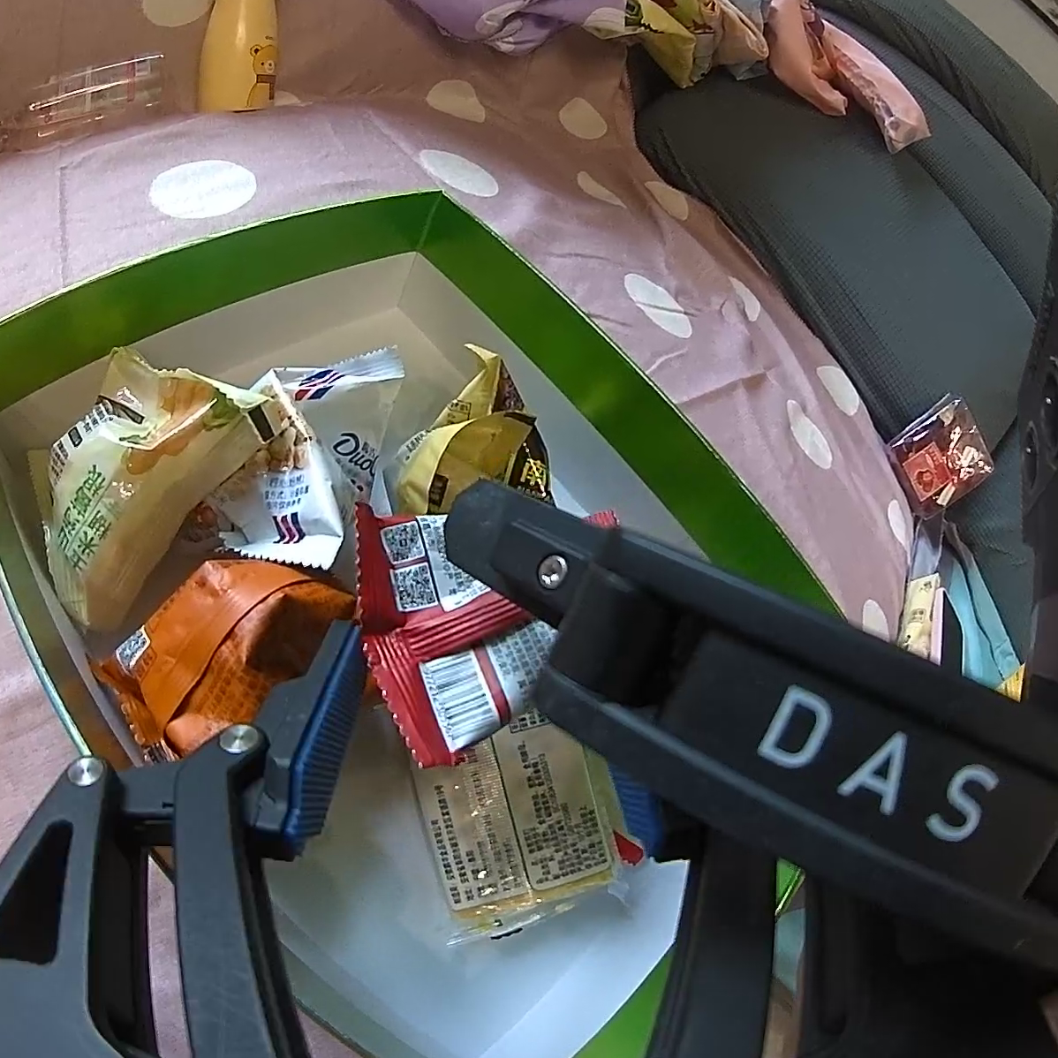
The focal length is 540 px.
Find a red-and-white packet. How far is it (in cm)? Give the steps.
Position in the image: (458, 657)
Edges: (358, 564), (510, 722)
Apparent span = √((510 − 358)² + (722 − 564)²) = 219 px
Real span ≈ 4.7 cm
Distance = focal length × real span ÷ apparent span = 540 × 4.7 ÷ 219 = 11.6 cm
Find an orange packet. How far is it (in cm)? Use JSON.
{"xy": [242, 630], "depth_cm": 10.9}
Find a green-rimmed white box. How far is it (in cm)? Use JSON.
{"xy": [321, 287], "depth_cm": 20.4}
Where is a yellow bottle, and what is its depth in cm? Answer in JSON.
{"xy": [227, 67], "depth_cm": 28.5}
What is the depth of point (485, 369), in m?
0.173
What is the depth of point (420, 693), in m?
0.107
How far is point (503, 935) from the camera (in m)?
0.127
